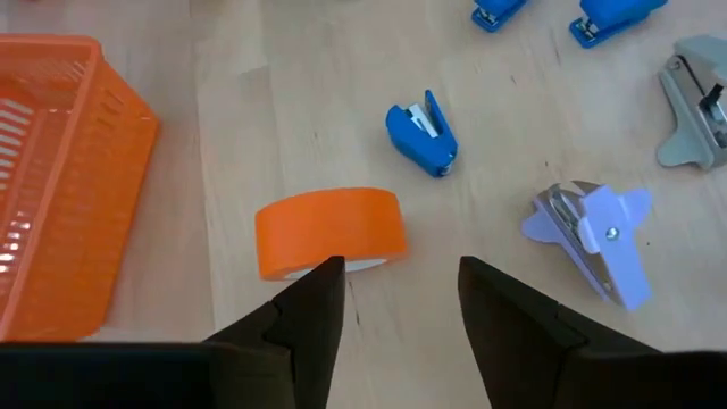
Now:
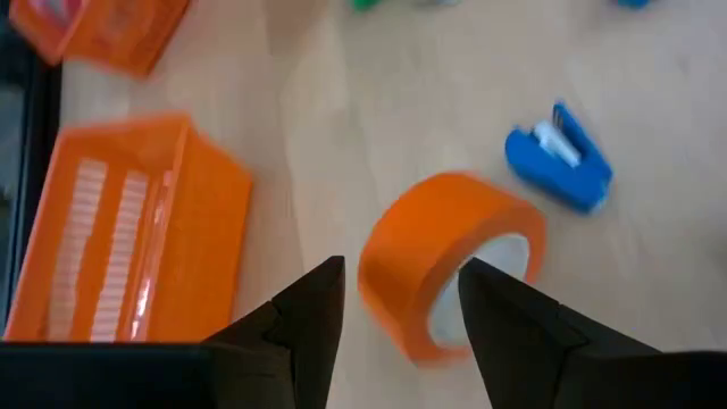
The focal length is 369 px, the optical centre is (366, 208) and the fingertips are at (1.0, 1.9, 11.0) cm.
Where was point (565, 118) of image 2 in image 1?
[431, 104]
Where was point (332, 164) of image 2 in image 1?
[240, 117]
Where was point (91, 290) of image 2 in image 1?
out of view
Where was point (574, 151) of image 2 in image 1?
[434, 128]
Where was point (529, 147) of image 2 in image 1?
[404, 120]
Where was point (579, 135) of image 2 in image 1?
[440, 118]
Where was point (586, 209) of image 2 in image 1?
[438, 172]
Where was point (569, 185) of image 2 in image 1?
[428, 153]
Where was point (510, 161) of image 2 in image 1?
[388, 130]
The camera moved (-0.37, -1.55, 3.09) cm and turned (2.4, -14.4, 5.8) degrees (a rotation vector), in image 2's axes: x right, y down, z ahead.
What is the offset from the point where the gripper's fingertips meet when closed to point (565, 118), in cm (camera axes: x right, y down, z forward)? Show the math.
Same point in image 1: (431, 104)
Lens distortion: small
With the camera's turn undone = (431, 104) rotated by (-2.4, 14.4, -5.8) degrees = (520, 102)
Parallax in x = 520 - 565 = -45 px
Pixels from centre = 520 - 366 = 154 px
Depth = (focal length · move right - pixels from centre · move ahead) / parallax = (369 · (-0.37) - 154 · 3.09) / (-45) = (-136.53 - 475.86) / (-45) = -612.39 / (-45) = 13.6 cm
Right of the camera = (x - centre x) · depth / focal length = (565 - 366) · 13.6 / 369 = 7.3 cm
Down from the camera = (y - centre y) · depth / focal length = (118 - 208) · 13.6 / 369 = -3.3 cm
Offset = (right, down, depth) - fingertips = (7.3, -3.3, 13.6) - (1.0, 1.9, 11.0) = (6.3, -5.2, 2.6) cm
Between the fingers? no
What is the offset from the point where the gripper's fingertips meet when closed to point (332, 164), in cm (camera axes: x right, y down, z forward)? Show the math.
Same point in image 1: (240, 117)
Lens distortion: small
With the camera's turn undone = (240, 117) rotated by (-2.4, 14.4, -5.8) degrees = (331, 145)
Parallax in y = 145 - 164 = -19 px
Pixels from centre = 145 - 208 = -63 px
Depth = (focal length · move down - pixels from centre · move ahead) / parallax = (369 · (-1.55) - (-63) · 3.09) / (-19) = (-571.95 - (-194.67)) / (-19) = -377.28 / (-19) = 19.9 cm
Right of the camera = (x - centre x) · depth / focal length = (332 - 366) · 19.9 / 369 = -1.8 cm
Down from the camera = (y - centre y) · depth / focal length = (164 - 208) · 19.9 / 369 = -2.4 cm
Offset = (right, down, depth) - fingertips = (-1.8, -2.4, 19.9) - (1.0, 1.9, 11.0) = (-2.8, -4.3, 8.9) cm
Between the fingers? no
